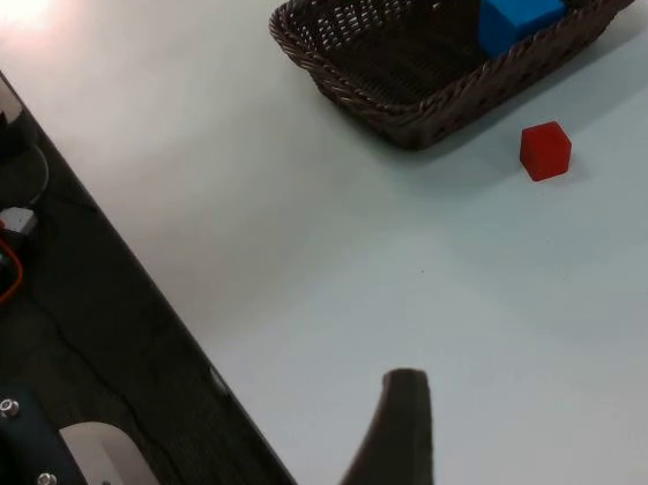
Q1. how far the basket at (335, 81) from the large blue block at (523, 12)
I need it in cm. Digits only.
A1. 16.7

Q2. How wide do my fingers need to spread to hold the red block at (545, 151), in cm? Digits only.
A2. 4.0

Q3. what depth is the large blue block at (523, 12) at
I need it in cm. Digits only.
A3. 56.9

